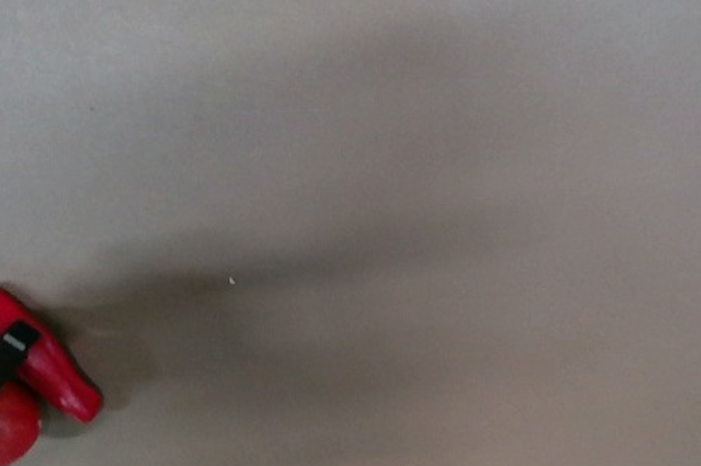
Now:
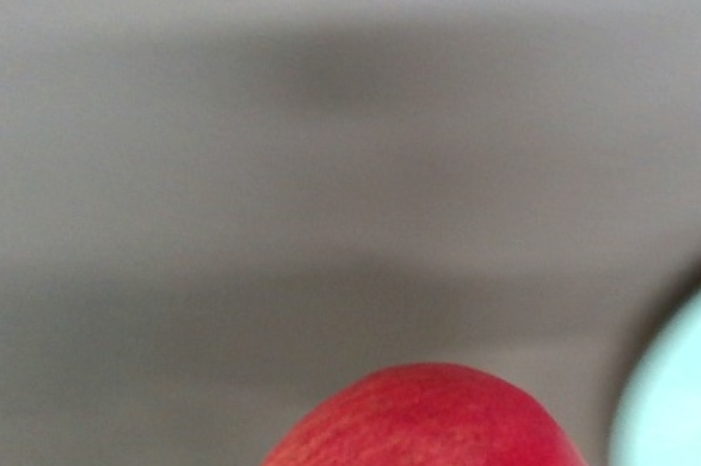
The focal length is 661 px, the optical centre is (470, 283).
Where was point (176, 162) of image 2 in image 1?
[686, 199]
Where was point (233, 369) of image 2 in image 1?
[697, 324]
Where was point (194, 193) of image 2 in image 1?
[694, 216]
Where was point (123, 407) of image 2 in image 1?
[619, 355]
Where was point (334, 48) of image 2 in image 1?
out of view
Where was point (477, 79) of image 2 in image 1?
out of view
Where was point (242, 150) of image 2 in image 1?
out of view
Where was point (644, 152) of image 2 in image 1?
out of view
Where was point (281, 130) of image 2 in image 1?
out of view
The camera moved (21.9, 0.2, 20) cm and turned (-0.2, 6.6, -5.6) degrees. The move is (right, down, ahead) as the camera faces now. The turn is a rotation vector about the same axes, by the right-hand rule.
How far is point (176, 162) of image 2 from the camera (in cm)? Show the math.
Same point in image 1: (686, 199)
Lens distortion: small
Without the rotation = (686, 199) rotated by (0.2, -6.6, 5.6) degrees = (612, 216)
Shift in x = 612 − 176 = 436 px
Pixels from centre = 612 − 470 = 142 px
Depth = (focal length × move right − pixels from centre × move ahead) ÷ shift = (661 × 21.9 − 142 × 20) ÷ 436 = (14475.9 − 2840) ÷ 436 = 11635.9 ÷ 436 = 26.7 cm
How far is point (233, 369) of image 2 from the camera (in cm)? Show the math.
Same point in image 1: (697, 324)
Lens distortion: small
Without the rotation = (697, 324) rotated by (0.2, -6.6, 5.6) degrees = (610, 338)
Shift in x = 610 − 233 = 377 px
Pixels from centre = 610 − 470 = 140 px
Depth = (focal length × move right − pixels from centre × move ahead) ÷ shift = (661 × 21.9 − 140 × 20) ÷ 377 = (14475.9 − 2800) ÷ 377 = 11675.9 ÷ 377 = 31.0 cm
